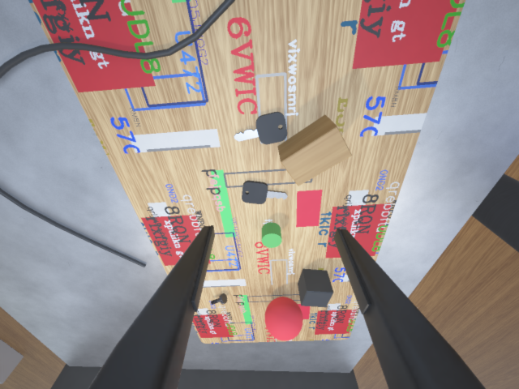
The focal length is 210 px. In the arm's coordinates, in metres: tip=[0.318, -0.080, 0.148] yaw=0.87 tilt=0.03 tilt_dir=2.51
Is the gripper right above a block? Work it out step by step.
Block: at (313, 150)
Where the gripper would land: (268, 149)
Error right in the picture ≈ 0.032 m
Error up in the picture ≈ 0.014 m
Picture right, in the arm's axes = (cos(yaw), sin(yaw)) = (cos(0.87), sin(0.87)) = (0.645, 0.764)
Picture up, in the arm's axes = (-sin(yaw), cos(yaw)) = (-0.764, 0.645)
Move = error right * picture right + error up * picture up = 0.032 * (0.645, 0.764) + 0.014 * (-0.764, 0.645) = (0.010, 0.033) m
New position = tip + move = (0.318, -0.080) + (0.010, 0.033) = (0.328, -0.047) m
Length of the move = sqrt(0.010^2 + 0.033^2) = 0.034 m
Lined up (within 0.02 m)? 0.034 >= 0.02, so no
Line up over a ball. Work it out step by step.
Ball: at (284, 318)
Where the gripper would land: (268, 149)
Error right in the picture ≈ 0.031 m
Error up in the picture ≈ -0.226 m
Picture right, in the arm's axes = (cos(yaw), sin(yaw)) = (cos(0.87), sin(0.87)) = (0.645, 0.764)
Picture up, in the arm's axes = (-sin(yaw), cos(yaw)) = (-0.764, 0.645)
Move = error right * picture right + error up * picture up = 0.031 * (0.645, 0.764) + (-0.226) * (-0.764, 0.645) = (0.193, -0.122) m
New position = tip + move = (0.318, -0.080) + (0.193, -0.122) = (0.511, -0.202) m
Length of the move = sqrt(0.193^2 + (-0.122)^2) = 0.228 m
Lined up before the move (within 0.02 m)? 0.228 >= 0.02, so no
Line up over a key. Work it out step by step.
Key: at (266, 129)
Where the gripper would land: (268, 149)
Error right in the picture ≈ -0.003 m
Error up in the picture ≈ 0.019 m
Picture right, in the arm's axes = (cos(yaw), sin(yaw)) = (cos(0.87), sin(0.87)) = (0.645, 0.764)
Picture up, in the arm's axes = (-sin(yaw), cos(yaw)) = (-0.764, 0.645)
Move = error right * picture right + error up * picture up = -0.003 * (0.645, 0.764) + 0.019 * (-0.764, 0.645) = (-0.016, 0.010) m
New position = tip + move = (0.318, -0.080) + (-0.016, 0.010) = (0.302, -0.070) m
Length of the move = sqrt((-0.016)^2 + 0.010^2) = 0.019 m
Lined up before the move (within 0.02 m)? 0.019 < 0.02, so yes
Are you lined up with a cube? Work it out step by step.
Cube: at (315, 288)
Where the gripper would land: (268, 149)
Error right in the picture ≈ 0.066 m
Error up in the picture ≈ -0.173 m
Picture right, in the arm's axes = (cos(yaw), sin(yaw)) = (cos(0.87), sin(0.87)) = (0.645, 0.764)
Picture up, in the arm's axes = (-sin(yaw), cos(yaw)) = (-0.764, 0.645)
Move = error right * picture right + error up * picture up = 0.066 * (0.645, 0.764) + (-0.173) * (-0.764, 0.645) = (0.175, -0.061) m
New position = tip + move = (0.318, -0.080) + (0.175, -0.061) = (0.493, -0.141) m
Length of the move = sqrt(0.175^2 + (-0.061)^2) = 0.185 m
Lined up (within 0.02 m)? 0.185 >= 0.02, so no
